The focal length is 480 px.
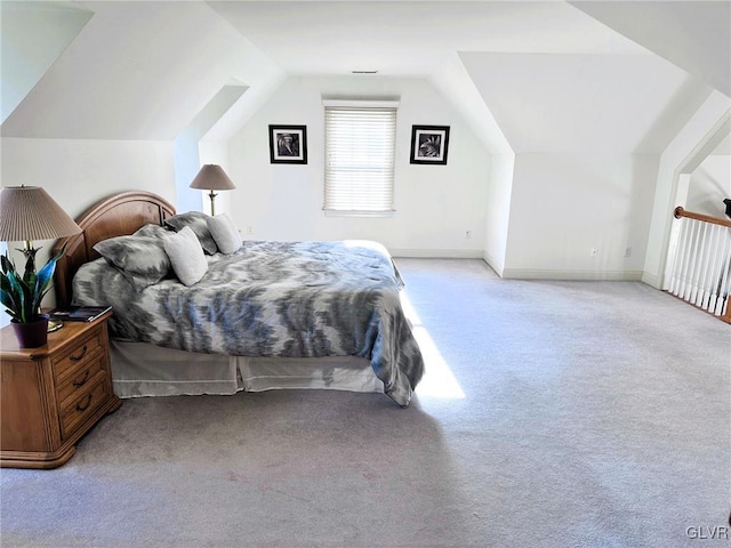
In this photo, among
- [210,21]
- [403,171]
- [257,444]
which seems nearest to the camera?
[257,444]

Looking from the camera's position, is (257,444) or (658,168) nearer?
(257,444)

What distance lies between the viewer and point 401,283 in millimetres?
3984

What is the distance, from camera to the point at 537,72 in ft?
14.2

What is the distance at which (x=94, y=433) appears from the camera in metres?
2.44

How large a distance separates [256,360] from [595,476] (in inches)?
73.7

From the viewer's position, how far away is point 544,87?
4.50 metres

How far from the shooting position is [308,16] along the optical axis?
3.13 meters

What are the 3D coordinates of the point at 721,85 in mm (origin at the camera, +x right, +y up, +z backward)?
(1591, 846, -2154)

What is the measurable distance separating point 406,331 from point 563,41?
8.45 ft

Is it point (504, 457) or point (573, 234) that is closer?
point (504, 457)

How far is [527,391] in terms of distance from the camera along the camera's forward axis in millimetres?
2967

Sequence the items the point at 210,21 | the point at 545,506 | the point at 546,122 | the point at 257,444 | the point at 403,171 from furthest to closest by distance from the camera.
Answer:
the point at 403,171
the point at 546,122
the point at 210,21
the point at 257,444
the point at 545,506

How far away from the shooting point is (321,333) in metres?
2.75

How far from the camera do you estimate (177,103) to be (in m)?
3.77

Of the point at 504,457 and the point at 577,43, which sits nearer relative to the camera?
the point at 504,457

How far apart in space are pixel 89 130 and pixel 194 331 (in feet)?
4.90

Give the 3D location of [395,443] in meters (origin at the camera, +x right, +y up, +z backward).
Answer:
(0.15, -0.85, -2.41)

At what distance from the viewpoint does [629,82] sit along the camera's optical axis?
4.41 m

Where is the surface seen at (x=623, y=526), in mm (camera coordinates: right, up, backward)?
(1016, -998, -1900)

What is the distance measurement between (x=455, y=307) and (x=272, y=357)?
2.17 metres

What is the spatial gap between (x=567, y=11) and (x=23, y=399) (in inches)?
137

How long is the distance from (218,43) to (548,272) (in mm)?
4195
